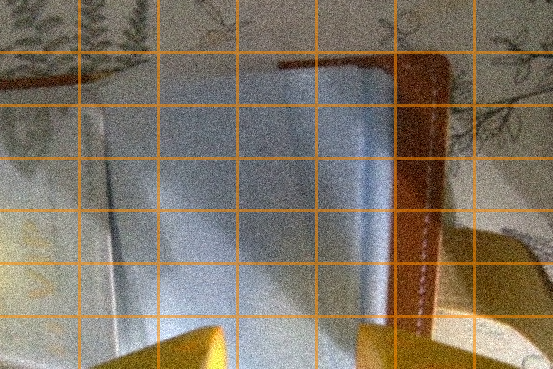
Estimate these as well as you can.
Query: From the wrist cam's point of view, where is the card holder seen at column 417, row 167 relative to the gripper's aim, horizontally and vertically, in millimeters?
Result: 30 millimeters to the right and 42 millimeters up.
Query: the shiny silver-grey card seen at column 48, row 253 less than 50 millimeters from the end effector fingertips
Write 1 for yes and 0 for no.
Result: 0
